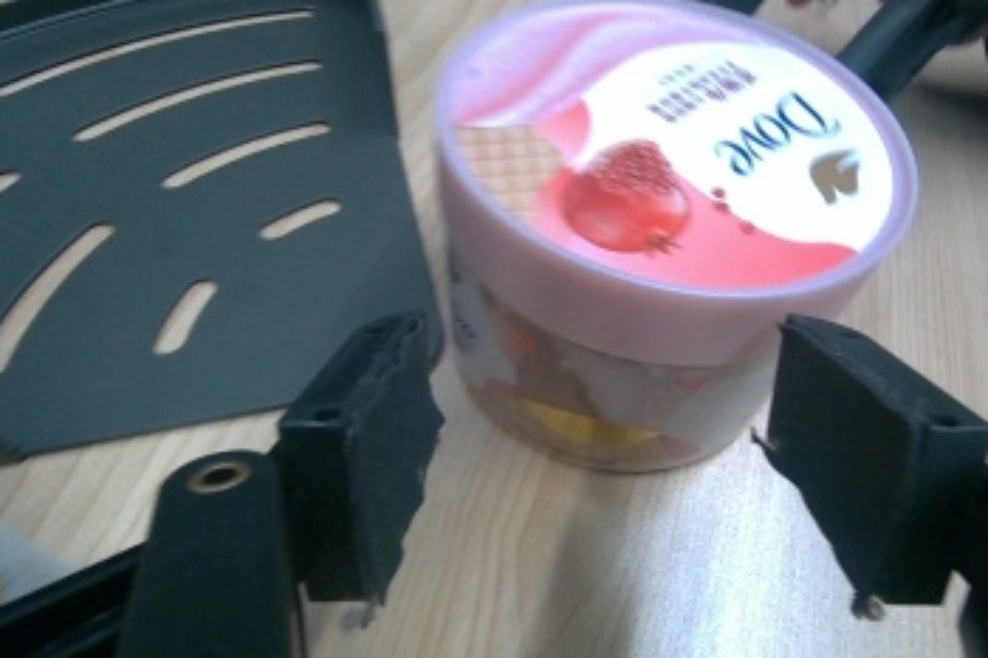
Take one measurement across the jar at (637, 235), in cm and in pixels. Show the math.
True size ≈ 8.2 cm
Edges: (450, 235), (901, 235)
Size in pixels = 901 − 450 = 451 px
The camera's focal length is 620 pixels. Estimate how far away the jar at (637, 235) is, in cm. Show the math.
Distance from the camera = focal length × true size / size in pixels = 620 × 8.2 / 451 = 11.3 cm
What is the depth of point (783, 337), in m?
0.09
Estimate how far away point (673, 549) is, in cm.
14.2
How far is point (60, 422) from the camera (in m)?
0.14
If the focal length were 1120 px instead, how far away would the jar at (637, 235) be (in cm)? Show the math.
Distance from the camera = focal length × true size / size in pixels = 1120 × 8.2 / 451 = 20.4 cm
